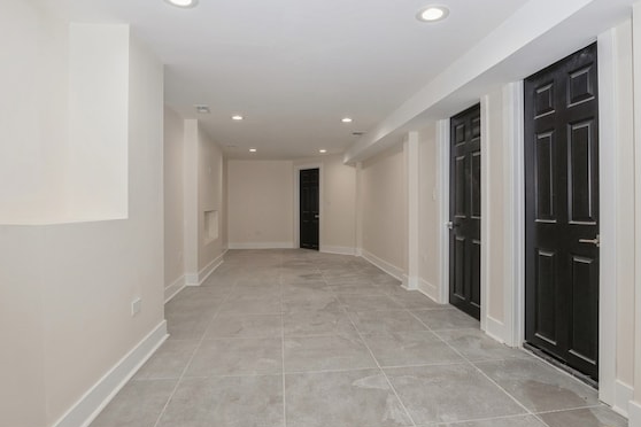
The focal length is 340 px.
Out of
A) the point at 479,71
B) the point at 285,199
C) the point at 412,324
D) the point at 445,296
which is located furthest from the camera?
the point at 285,199

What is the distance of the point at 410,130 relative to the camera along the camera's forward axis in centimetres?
457

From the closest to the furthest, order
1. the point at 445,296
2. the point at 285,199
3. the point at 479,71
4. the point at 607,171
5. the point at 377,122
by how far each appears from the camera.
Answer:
the point at 607,171
the point at 479,71
the point at 445,296
the point at 377,122
the point at 285,199

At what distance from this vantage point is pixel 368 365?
8.08ft

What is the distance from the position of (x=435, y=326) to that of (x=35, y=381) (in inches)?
117

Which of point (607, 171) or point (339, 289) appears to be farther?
point (339, 289)

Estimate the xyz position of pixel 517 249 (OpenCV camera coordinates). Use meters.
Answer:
(1.58, 0.29, 2.73)

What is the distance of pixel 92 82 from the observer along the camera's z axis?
2.28 meters

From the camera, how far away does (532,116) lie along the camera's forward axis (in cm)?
262

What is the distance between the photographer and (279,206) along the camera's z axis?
9.45 m

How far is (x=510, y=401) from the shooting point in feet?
6.56

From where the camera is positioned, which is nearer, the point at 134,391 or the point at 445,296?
the point at 134,391

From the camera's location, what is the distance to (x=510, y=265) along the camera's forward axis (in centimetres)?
276

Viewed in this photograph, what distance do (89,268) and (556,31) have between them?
2938 millimetres

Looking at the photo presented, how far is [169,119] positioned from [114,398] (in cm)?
330

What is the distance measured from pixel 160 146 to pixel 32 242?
153cm

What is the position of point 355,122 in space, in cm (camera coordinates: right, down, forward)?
(52, -136, 505)

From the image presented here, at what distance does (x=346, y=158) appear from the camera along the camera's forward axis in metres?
7.55

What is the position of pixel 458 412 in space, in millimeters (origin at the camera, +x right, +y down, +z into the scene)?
(763, 1096, 1891)

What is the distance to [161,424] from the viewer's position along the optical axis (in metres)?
1.80

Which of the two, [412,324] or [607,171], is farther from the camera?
[412,324]

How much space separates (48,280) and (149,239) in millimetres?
1123

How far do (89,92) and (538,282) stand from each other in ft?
11.5
